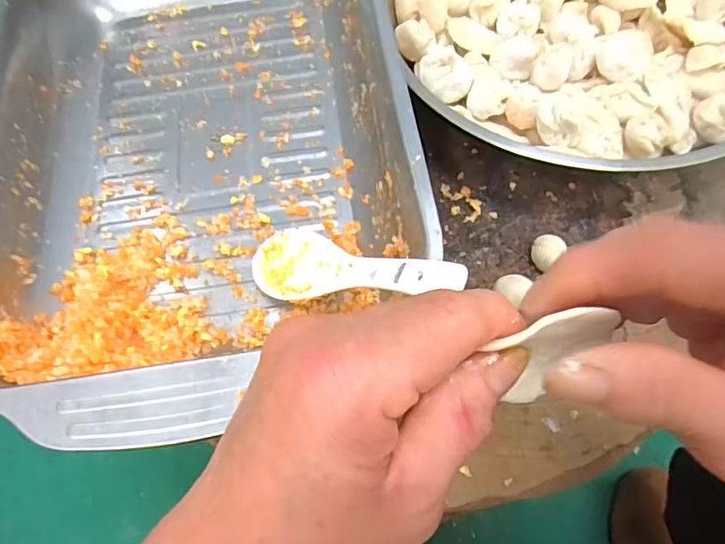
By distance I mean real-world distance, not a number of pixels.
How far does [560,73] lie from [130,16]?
32.4 cm

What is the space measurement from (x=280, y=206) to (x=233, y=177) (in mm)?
40

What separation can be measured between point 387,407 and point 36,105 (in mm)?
331

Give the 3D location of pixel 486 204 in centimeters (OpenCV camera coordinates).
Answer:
(7.6, -4.1, 31.5)

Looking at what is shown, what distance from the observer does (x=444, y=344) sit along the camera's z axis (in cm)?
12.5

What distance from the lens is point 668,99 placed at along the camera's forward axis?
305 millimetres

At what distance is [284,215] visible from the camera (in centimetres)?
31.7

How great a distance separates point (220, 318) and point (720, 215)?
0.975ft

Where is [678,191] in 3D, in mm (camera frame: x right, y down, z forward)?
(191, -49, 315)

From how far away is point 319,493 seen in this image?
0.116 metres

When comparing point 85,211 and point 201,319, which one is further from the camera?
point 85,211

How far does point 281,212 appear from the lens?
31.8cm

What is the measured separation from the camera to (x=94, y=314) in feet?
0.858

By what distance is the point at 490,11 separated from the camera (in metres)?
0.348

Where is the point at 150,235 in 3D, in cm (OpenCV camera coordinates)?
(-13.1, -2.3, 31.3)

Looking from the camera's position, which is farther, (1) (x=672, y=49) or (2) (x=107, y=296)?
(1) (x=672, y=49)

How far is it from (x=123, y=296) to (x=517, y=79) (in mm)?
268

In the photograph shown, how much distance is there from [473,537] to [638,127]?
19.31 inches

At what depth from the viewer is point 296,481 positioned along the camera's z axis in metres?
0.116

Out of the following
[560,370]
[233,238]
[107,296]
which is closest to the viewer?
[560,370]

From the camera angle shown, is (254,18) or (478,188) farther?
(254,18)

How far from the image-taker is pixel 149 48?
388mm

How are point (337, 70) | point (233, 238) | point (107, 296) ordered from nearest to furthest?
point (107, 296) < point (233, 238) < point (337, 70)
